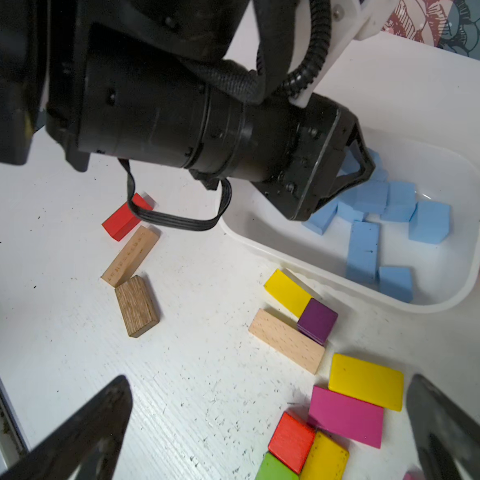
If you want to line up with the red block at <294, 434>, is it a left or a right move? right
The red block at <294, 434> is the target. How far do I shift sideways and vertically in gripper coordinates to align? right by 2.0 cm; down by 14.8 cm
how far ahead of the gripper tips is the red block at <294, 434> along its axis 6.9 cm
